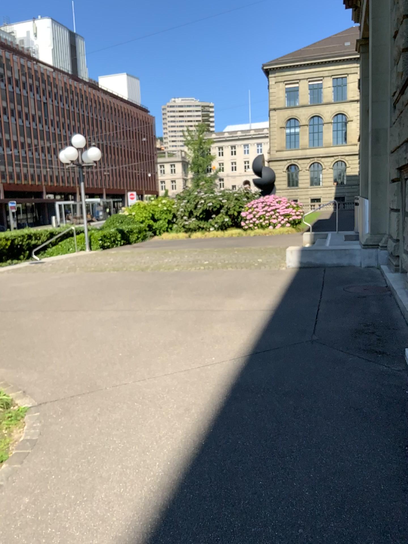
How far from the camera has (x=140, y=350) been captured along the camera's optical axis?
182 inches

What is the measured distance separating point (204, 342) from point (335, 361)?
55.1 inches

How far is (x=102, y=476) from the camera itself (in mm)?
2580

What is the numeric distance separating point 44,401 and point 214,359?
1567mm

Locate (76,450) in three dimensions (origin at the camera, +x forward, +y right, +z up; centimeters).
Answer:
(285, -79, -115)

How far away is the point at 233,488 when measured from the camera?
241 cm

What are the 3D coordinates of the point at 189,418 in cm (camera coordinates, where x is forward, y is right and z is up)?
(320, -10, -107)

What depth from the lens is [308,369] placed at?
3924 mm

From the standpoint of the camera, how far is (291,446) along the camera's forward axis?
278 centimetres

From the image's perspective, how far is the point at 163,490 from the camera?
2.43 meters

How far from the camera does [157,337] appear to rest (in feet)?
16.4

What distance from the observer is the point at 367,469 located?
251cm

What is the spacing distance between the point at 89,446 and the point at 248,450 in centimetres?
101

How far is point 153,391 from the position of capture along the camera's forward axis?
3.69 m

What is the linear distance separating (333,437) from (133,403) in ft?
4.85

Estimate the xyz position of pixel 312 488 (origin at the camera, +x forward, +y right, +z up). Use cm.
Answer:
(237, 57, -116)
